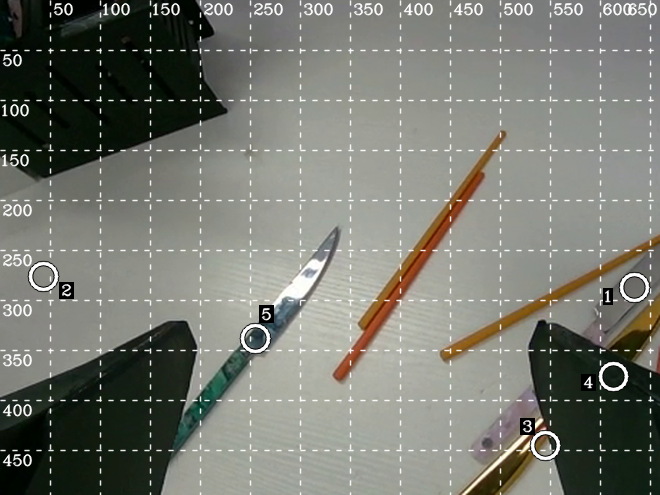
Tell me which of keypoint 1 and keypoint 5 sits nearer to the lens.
Keypoint 1
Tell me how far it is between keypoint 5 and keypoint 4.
13.3 inches
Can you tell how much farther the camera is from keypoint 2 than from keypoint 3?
6.1 inches
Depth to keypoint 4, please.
3.8 inches
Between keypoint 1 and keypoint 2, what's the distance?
18.3 inches
